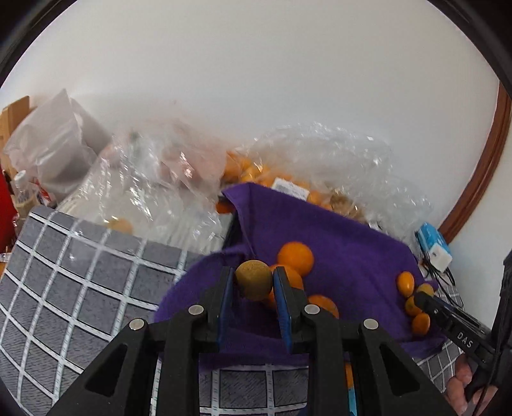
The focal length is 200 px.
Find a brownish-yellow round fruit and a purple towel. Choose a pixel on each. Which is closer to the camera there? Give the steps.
Brownish-yellow round fruit: at (253, 280), depth: about 11.2 cm
Purple towel: at (346, 256), depth: about 26.6 cm
Comparison: 11.2 < 26.6
Closer: brownish-yellow round fruit
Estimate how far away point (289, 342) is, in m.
0.067
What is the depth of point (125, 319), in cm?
12.0
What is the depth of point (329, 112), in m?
0.316
